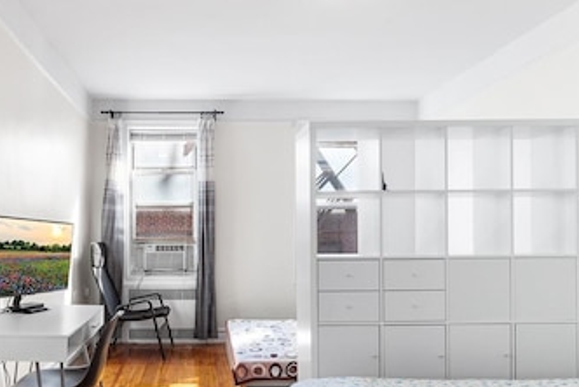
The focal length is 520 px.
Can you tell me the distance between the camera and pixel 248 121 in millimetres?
6101

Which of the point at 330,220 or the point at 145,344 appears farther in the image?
the point at 145,344

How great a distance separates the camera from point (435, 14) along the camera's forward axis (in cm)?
400

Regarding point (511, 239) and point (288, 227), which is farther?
point (288, 227)

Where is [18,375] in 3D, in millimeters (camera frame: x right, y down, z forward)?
(-1754, 1181, 3029)

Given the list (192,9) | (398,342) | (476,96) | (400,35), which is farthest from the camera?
(476,96)

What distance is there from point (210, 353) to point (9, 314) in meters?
2.85

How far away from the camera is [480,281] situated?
3.10m

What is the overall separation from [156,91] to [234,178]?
1314mm

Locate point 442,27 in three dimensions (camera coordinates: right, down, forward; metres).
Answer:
(1.06, -1.19, 4.25)

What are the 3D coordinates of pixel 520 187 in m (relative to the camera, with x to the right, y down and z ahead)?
(1.27, -0.01, 3.30)

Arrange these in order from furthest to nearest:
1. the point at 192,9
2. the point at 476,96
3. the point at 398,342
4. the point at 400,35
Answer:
the point at 476,96 → the point at 400,35 → the point at 192,9 → the point at 398,342

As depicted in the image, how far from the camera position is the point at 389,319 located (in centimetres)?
296

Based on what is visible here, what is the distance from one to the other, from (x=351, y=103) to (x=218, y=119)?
1.53m

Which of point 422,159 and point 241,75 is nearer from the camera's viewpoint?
point 422,159

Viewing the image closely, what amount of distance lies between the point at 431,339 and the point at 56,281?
243cm

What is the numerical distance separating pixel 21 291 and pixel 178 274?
3086 millimetres

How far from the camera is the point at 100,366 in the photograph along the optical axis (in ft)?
7.92

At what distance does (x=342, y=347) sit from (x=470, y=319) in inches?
28.5

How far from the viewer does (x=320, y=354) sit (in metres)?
2.85

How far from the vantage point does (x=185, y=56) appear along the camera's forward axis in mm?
4457

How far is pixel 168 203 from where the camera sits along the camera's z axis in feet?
19.4

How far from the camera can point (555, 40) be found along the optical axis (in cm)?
414
